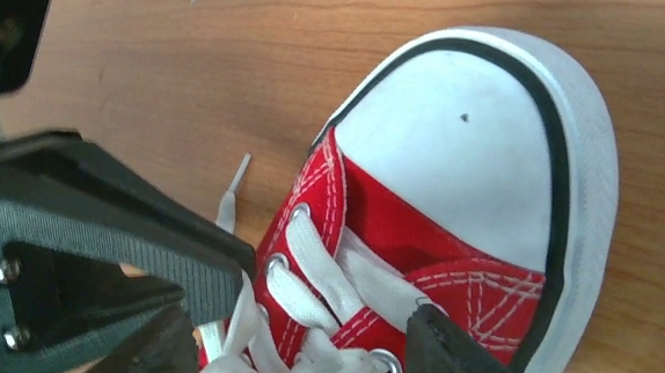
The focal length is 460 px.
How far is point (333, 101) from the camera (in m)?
0.19
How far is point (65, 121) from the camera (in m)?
0.33
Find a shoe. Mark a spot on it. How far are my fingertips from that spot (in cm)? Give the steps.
Where the fingertips would meet: at (299, 329), depth ≈ 9.5 cm
Shoe: at (454, 189), depth ≈ 10.6 cm
Ahead = object depth − fingertip depth = 10.6 − 9.5 = 1.1 cm
Right of the fingertips ≈ 3.6 cm
Down from the fingertips ≈ -2.9 cm
Distance = √(ahead² + right² + down²) = √(1.1² + 3.6² + (-2.9)²) = 4.8 cm
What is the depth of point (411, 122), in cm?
11.4
